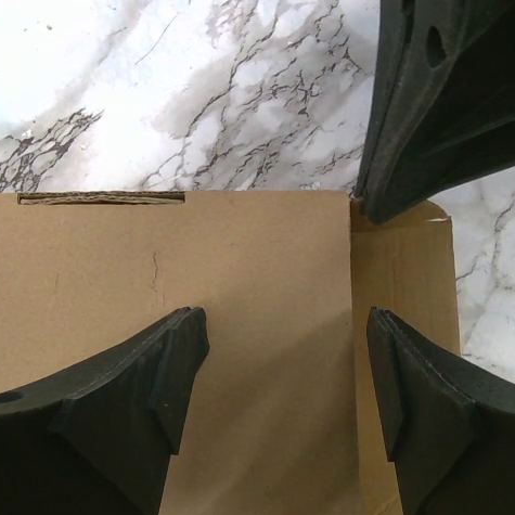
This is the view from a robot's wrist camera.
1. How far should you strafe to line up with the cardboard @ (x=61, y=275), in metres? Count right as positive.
-0.08
